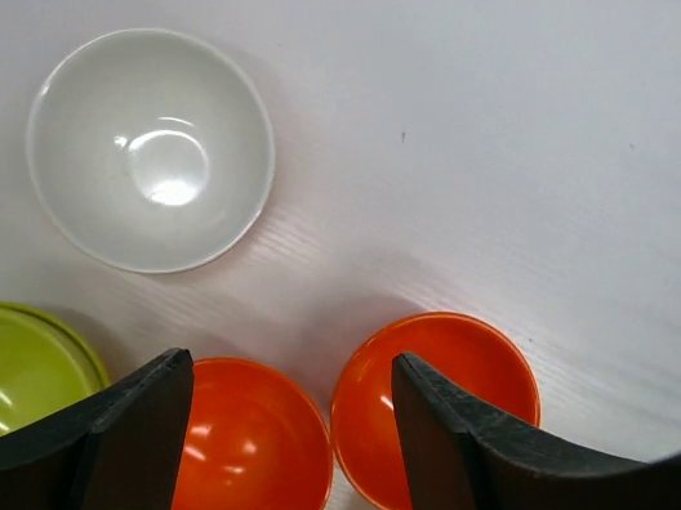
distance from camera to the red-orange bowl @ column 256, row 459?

28 centimetres

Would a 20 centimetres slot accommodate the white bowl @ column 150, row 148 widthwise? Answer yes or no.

yes

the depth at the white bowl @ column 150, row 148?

28 centimetres

